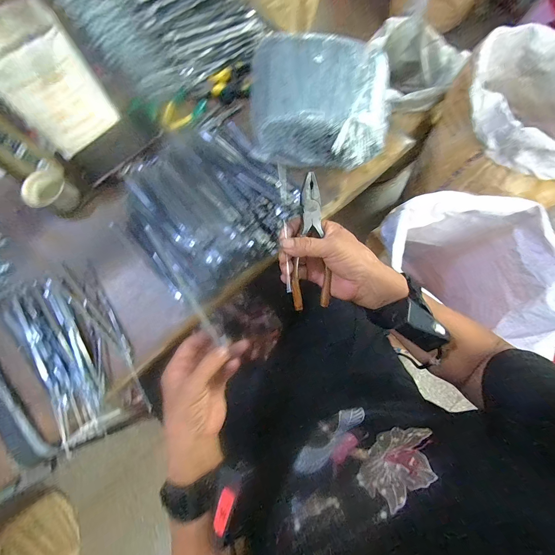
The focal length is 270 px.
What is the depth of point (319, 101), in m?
0.41
